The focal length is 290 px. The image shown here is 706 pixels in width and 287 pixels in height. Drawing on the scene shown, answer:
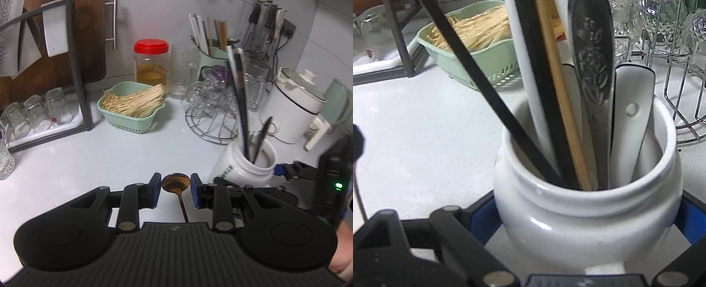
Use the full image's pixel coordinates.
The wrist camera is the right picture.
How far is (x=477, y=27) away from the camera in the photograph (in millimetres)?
320

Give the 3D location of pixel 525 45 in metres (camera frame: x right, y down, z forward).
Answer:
(-0.002, -0.033, 0.096)

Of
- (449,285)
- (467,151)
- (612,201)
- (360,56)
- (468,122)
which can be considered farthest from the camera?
(360,56)

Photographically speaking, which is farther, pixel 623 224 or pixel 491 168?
pixel 491 168

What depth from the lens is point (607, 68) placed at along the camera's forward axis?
9.0 cm

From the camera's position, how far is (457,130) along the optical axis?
0.993 feet

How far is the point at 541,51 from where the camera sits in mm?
97

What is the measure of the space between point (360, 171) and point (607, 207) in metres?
0.28

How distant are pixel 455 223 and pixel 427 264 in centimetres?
2.3

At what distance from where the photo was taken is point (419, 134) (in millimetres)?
306

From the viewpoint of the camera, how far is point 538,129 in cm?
10.5

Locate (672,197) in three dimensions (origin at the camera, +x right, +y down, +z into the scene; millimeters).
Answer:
(47, 19, 89)

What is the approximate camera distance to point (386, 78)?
1.303ft

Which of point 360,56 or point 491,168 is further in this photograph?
point 360,56

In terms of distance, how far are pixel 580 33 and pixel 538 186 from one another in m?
0.05

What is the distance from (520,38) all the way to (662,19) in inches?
9.05

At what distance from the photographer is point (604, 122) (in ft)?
0.32
